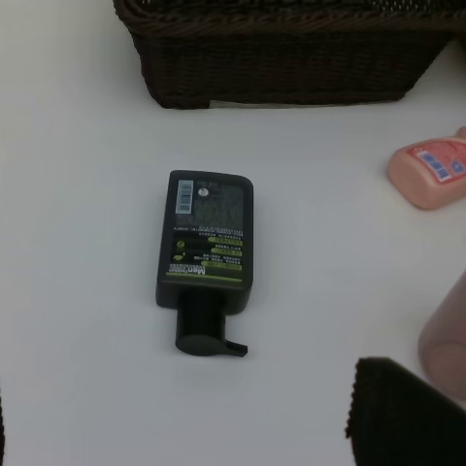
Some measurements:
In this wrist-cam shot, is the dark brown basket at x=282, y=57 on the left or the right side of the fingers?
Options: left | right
right
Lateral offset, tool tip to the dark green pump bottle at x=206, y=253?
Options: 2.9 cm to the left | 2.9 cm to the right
2.9 cm to the right
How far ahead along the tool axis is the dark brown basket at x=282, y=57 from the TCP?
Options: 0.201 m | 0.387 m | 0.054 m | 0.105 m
0.387 m
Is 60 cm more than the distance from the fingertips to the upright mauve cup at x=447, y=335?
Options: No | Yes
Yes
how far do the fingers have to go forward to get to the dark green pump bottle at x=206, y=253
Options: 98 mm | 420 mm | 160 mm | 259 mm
259 mm
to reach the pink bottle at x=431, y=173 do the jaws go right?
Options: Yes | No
Yes
